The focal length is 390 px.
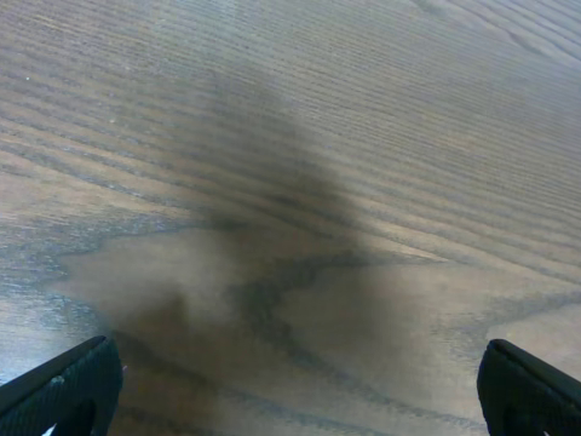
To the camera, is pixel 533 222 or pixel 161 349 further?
pixel 533 222

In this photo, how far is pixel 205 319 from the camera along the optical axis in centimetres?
16.0

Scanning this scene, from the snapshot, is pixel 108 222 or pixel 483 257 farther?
pixel 483 257

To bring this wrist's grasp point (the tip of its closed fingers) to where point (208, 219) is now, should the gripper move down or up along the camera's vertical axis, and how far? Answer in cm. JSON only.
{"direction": "up", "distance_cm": 3.3}

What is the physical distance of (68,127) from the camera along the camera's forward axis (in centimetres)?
17.1

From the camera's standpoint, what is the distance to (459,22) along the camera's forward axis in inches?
10.88

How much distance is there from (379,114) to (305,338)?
0.132 metres

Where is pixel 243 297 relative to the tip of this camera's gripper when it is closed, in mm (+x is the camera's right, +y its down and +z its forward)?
(-20, 0, 72)

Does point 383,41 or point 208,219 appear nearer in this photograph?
point 208,219

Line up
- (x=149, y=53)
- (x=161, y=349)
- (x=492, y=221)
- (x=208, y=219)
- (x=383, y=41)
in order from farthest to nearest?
1. (x=383, y=41)
2. (x=492, y=221)
3. (x=149, y=53)
4. (x=208, y=219)
5. (x=161, y=349)

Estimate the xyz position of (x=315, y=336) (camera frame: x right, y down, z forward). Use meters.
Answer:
(0.011, 0.051, 0.170)

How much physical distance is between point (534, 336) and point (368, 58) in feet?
0.596

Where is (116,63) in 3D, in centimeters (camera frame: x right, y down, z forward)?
(-8.3, -7.4, 18.8)

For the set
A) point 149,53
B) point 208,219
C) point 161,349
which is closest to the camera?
point 161,349

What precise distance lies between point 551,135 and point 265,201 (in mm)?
211

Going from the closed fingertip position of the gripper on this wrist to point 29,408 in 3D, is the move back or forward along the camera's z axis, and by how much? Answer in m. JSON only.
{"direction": "back", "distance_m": 0.029}

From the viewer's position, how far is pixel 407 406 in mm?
171

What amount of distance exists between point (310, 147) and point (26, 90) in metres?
0.131

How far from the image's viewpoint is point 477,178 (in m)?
0.229

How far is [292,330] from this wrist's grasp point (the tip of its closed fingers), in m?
0.074

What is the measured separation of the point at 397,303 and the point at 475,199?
84 mm

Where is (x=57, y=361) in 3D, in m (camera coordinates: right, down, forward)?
(-0.047, 0.029, 0.079)

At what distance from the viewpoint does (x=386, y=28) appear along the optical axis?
252mm

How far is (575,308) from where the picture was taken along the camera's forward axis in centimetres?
21.7

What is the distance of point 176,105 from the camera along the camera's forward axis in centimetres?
18.9

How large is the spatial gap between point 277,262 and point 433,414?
3.83 inches

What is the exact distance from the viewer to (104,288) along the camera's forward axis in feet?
0.502
